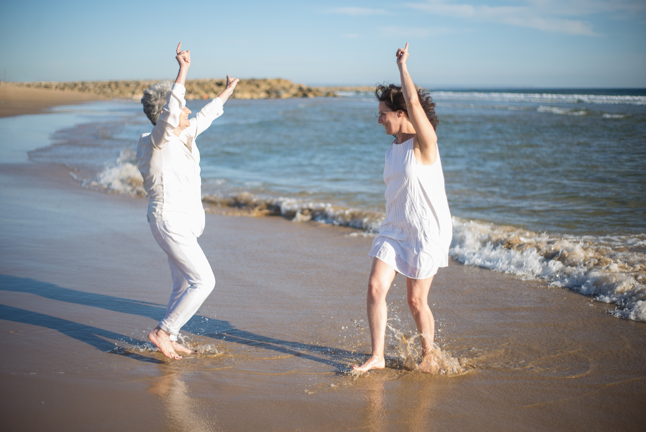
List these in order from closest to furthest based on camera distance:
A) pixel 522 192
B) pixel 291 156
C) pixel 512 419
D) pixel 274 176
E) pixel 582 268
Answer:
pixel 512 419
pixel 582 268
pixel 522 192
pixel 274 176
pixel 291 156

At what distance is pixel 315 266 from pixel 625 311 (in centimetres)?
319

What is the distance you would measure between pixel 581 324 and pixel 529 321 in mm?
432

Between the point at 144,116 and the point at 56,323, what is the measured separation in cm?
3180

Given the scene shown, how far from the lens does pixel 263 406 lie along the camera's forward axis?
276 centimetres

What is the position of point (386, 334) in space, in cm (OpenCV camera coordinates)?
(54, 101, 387)

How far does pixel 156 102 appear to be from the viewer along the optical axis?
304 cm

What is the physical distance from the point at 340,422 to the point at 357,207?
6.40 m

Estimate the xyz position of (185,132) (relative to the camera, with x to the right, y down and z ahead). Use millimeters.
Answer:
(-960, -580, 3189)

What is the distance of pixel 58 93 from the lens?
55781 mm

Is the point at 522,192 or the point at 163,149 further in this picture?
the point at 522,192

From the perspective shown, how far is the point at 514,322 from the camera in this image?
4066 mm

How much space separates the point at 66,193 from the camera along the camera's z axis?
912 cm

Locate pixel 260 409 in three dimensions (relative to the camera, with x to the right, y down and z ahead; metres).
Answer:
(-0.38, 1.16, 2.74)

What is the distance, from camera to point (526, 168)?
13.3 meters

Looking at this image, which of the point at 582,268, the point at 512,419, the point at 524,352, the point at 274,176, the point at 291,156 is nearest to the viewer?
the point at 512,419

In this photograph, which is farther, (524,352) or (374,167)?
(374,167)

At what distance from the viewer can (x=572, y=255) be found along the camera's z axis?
17.4 feet

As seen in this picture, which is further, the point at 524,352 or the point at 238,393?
the point at 524,352

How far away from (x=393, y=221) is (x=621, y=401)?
181cm

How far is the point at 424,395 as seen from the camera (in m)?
2.92

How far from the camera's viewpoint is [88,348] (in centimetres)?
342

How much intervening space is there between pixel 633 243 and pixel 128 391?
6.43 meters
